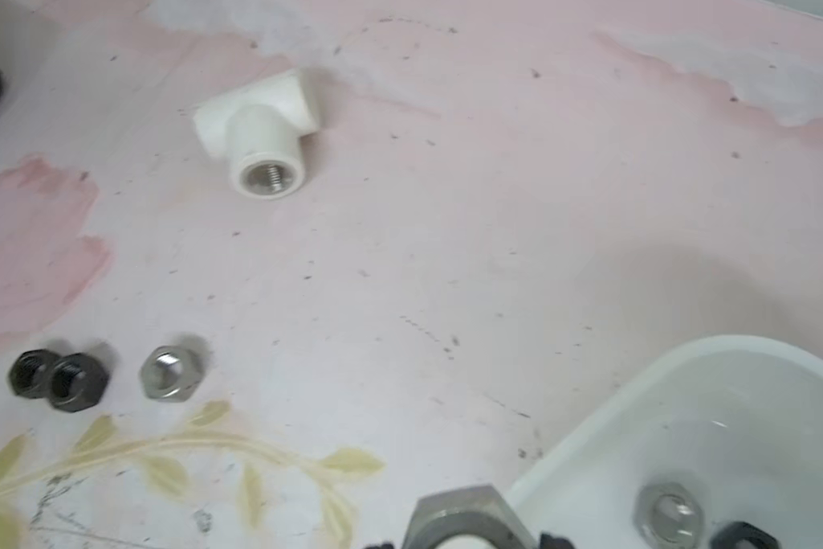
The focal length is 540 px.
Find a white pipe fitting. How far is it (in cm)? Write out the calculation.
Position in the image: (250, 124)
Edge pixels: (216, 159), (318, 121)
Apparent span = sqrt((318 - 216)^2 + (159 - 121)^2) = 109 px
Real span: about 6.2 cm
Depth = focal length * real span / apparent span = 540 * 6.2 / 109 = 30.7 cm
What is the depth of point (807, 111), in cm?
30.8
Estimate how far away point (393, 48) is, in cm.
35.3
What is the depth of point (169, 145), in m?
0.336
